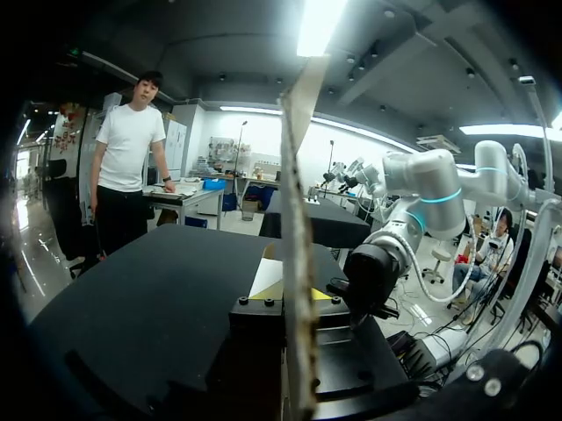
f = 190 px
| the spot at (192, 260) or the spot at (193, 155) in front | spot at (192, 260) |
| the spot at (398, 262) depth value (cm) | 28 |
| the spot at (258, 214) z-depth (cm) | 410 |
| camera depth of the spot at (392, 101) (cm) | 332 |
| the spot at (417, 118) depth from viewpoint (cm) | 361 |
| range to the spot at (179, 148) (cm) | 340 |
